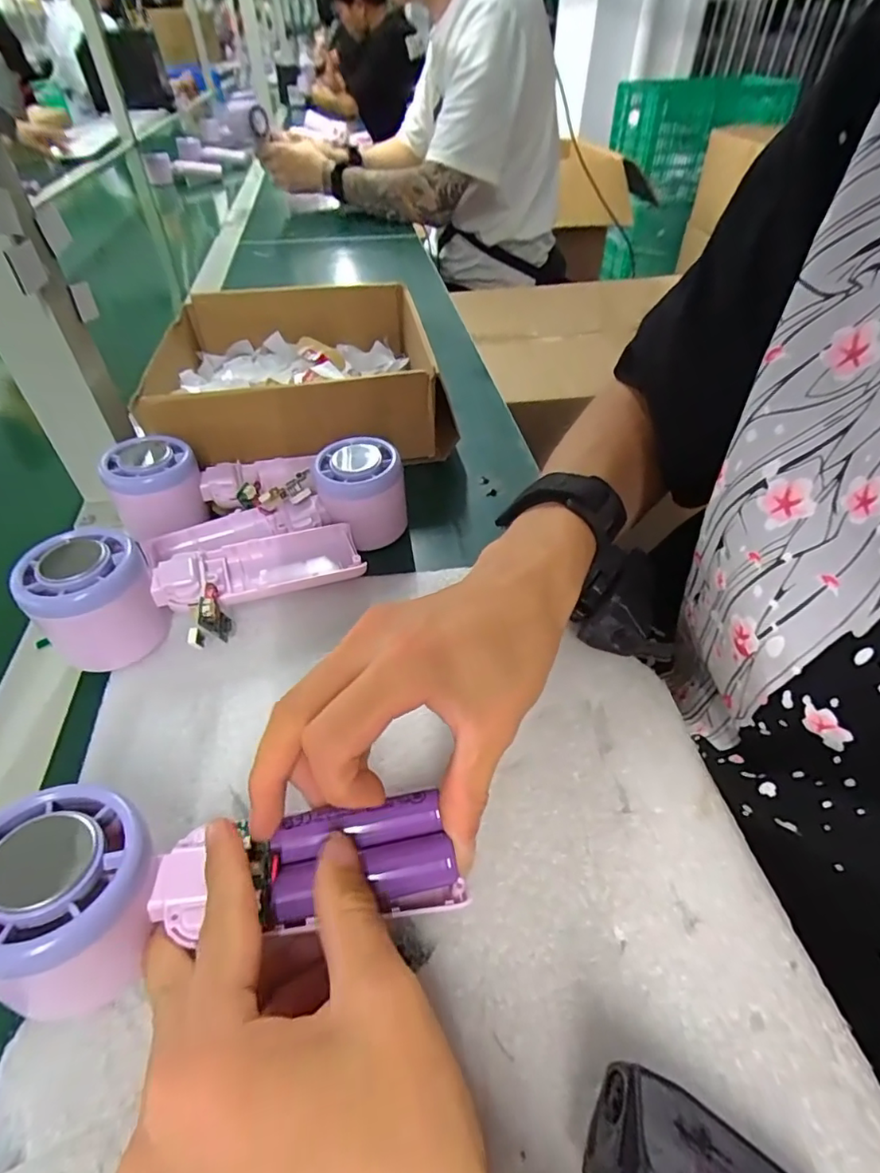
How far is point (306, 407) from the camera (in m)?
0.43
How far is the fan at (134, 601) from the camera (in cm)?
29.9
